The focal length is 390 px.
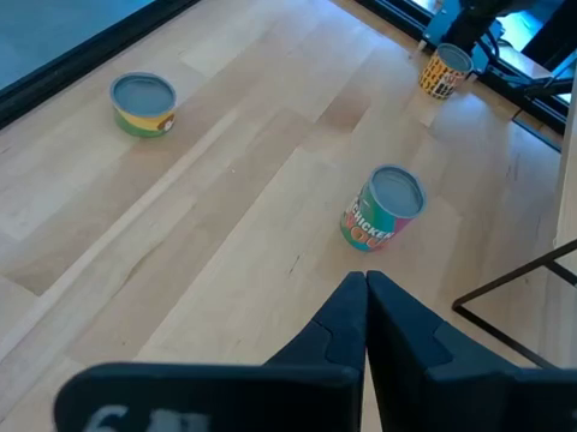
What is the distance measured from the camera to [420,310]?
0.252ft

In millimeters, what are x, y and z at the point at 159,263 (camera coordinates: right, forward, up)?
(-121, 381, -45)

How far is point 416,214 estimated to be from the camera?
1.252 feet

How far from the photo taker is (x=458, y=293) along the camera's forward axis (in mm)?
449

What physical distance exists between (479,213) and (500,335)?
0.561 ft

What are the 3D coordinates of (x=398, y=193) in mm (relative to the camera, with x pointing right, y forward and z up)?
(115, 396, 23)

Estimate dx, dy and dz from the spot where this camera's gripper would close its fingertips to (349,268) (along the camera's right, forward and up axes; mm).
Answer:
(48, 321, -38)

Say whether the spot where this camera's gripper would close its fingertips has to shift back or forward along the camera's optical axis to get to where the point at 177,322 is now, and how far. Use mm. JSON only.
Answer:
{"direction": "forward", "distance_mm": 251}

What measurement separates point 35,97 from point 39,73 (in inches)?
1.19

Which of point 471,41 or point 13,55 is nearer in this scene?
point 471,41

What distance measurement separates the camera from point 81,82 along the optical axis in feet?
1.505

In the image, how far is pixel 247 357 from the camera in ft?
1.176

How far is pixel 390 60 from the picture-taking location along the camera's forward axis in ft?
2.088

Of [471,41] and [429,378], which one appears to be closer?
[429,378]

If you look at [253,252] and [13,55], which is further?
[13,55]

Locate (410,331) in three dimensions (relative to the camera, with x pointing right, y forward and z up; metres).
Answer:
(0.022, 0.067, -0.021)

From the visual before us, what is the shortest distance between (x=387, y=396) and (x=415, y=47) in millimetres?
718

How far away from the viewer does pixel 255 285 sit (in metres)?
0.393

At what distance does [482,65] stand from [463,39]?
6.4cm

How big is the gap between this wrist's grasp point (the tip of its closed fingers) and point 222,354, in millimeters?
280

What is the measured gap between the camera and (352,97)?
56.6 cm

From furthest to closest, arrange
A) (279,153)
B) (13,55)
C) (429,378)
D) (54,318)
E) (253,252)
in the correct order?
(13,55), (279,153), (253,252), (54,318), (429,378)

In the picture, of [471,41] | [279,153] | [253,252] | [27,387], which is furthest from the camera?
[471,41]

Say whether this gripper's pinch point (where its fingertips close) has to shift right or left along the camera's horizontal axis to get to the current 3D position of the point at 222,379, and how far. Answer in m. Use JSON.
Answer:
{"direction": "left", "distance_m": 0.026}

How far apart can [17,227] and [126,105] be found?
157mm

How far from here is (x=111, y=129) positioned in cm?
44.0

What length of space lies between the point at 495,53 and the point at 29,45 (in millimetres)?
1606
